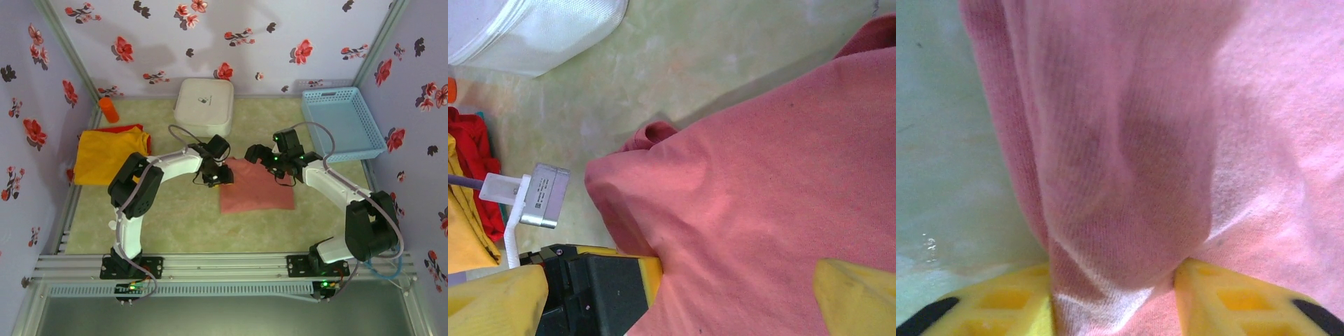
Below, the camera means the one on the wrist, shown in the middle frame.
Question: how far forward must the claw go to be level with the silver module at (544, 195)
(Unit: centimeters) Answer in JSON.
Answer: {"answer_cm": 8.5}

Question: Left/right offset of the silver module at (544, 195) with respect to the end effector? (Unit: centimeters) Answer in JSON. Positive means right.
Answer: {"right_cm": -8.6}

